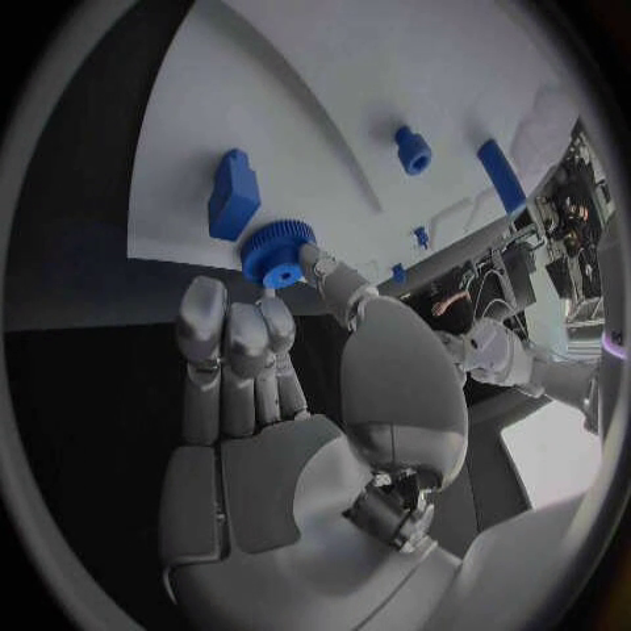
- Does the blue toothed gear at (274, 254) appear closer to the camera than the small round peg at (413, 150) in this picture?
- No.
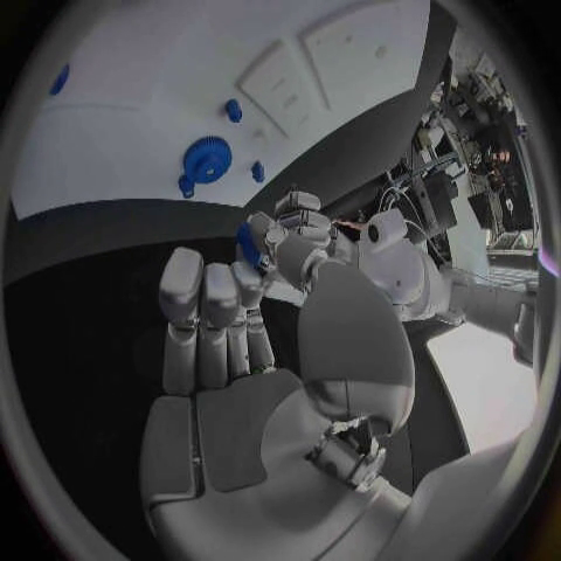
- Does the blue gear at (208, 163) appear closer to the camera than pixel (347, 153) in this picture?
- Yes.
